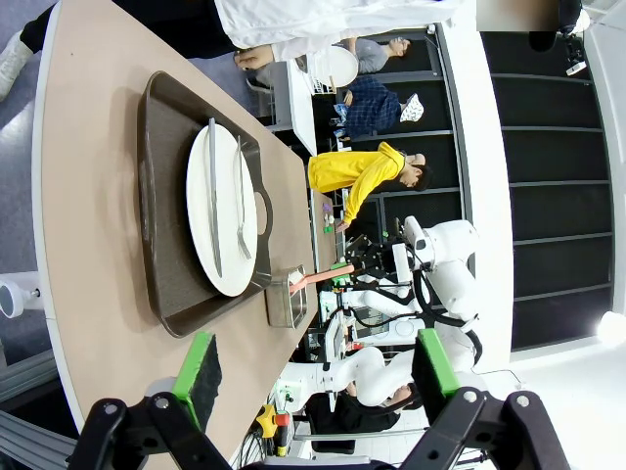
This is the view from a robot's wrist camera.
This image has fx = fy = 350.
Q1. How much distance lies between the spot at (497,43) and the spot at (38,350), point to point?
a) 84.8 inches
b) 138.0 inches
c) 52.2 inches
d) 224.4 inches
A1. d) 224.4 inches

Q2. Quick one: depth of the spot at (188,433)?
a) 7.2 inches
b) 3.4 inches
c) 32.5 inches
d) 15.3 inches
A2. b) 3.4 inches

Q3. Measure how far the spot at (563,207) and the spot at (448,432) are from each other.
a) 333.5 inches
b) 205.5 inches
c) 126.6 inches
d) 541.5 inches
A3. b) 205.5 inches

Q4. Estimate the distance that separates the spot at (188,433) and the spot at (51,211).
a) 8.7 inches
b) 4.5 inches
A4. a) 8.7 inches

